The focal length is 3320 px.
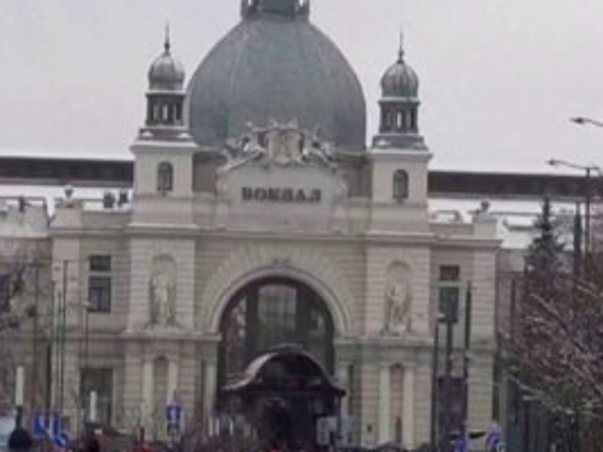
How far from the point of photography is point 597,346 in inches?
2560

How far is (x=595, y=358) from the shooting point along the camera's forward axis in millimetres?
64281

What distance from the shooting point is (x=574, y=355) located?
6841 cm

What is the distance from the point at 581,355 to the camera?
2612 inches

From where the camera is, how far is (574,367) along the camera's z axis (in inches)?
2705
